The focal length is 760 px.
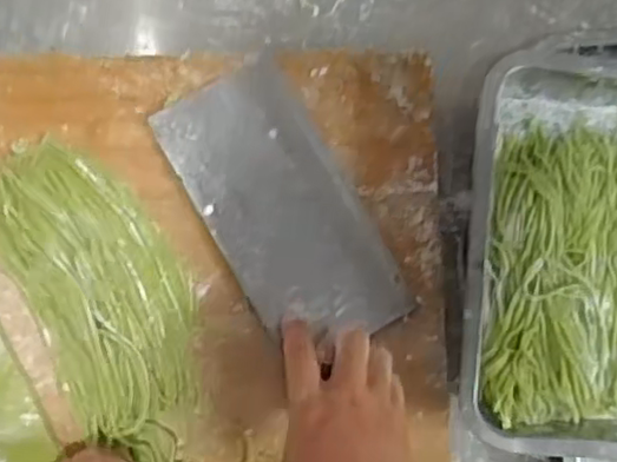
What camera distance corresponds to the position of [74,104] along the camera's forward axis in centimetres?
58.9

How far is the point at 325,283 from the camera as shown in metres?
0.603

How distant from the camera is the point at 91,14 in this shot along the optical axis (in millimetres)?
618

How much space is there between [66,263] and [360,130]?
0.838ft

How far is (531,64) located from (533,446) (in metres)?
0.279

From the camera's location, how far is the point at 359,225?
60.6cm

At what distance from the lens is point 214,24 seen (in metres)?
0.641

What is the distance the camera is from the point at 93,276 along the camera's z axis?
1.864ft

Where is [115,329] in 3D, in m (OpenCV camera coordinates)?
(-0.147, 0.074, 0.563)

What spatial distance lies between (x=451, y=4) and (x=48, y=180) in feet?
1.220

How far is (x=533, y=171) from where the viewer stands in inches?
23.70

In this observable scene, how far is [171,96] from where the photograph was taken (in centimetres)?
59.9

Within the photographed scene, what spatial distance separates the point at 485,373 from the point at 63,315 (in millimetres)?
319

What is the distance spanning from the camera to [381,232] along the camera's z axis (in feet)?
2.042

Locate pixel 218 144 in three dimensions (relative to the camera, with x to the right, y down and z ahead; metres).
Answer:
(-0.072, -0.068, 0.597)

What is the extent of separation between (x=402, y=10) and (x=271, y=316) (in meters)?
0.287

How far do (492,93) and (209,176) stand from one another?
221mm

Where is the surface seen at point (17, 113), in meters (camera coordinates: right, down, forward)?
(-0.228, -0.091, 0.579)
